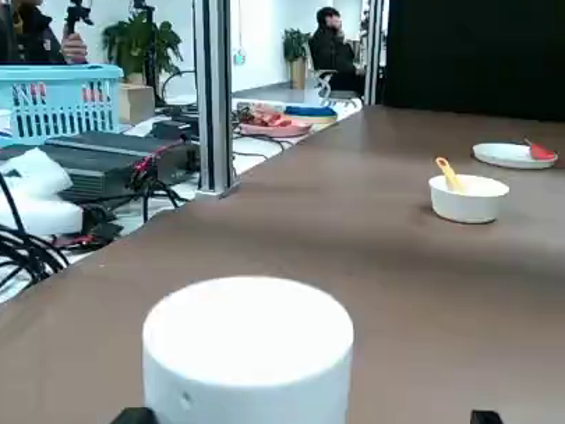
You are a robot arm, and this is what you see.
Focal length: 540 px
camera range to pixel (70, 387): 16.4 inches
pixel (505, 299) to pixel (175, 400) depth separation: 16.0 inches
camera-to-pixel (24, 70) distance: 46.5 inches
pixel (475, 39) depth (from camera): 69.5 inches
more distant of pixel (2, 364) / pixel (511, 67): Pixel (511, 67)
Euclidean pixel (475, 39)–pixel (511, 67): 6.0 inches
